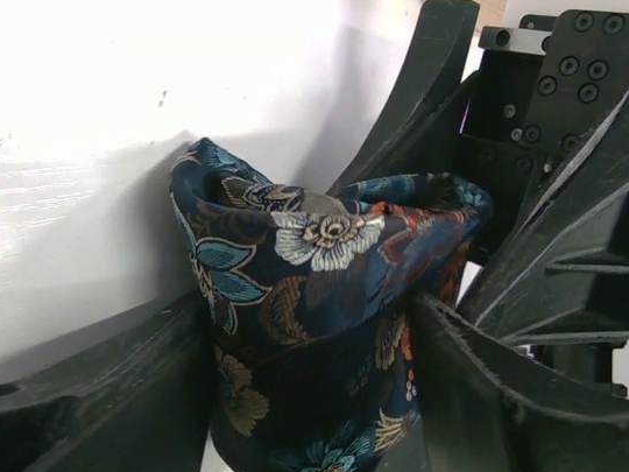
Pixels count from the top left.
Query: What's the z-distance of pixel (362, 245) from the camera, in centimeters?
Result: 11.3 centimeters
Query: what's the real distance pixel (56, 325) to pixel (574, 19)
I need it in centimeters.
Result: 18.7 centimeters
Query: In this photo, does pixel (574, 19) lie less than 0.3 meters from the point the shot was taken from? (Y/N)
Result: Y
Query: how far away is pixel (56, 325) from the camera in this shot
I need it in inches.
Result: 4.3 inches
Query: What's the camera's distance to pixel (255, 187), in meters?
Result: 0.124 meters
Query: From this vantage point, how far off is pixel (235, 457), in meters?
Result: 0.129 meters
